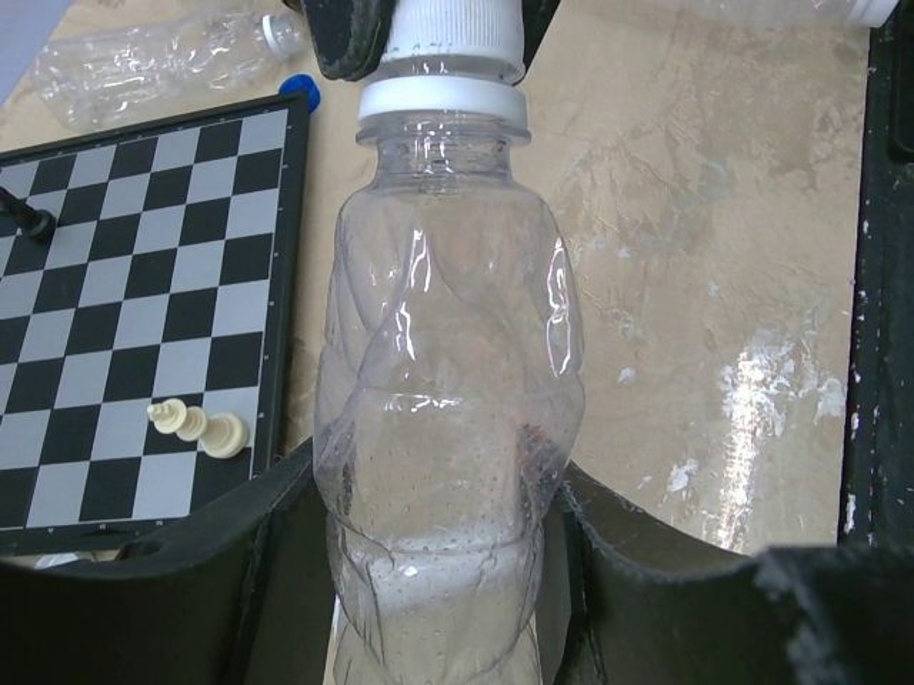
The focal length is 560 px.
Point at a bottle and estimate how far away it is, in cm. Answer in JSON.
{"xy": [449, 413], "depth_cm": 8.7}
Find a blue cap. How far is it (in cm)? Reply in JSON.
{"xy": [296, 84], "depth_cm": 42.1}
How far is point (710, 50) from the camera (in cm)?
37.3
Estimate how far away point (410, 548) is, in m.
0.087
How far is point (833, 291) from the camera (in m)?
0.298
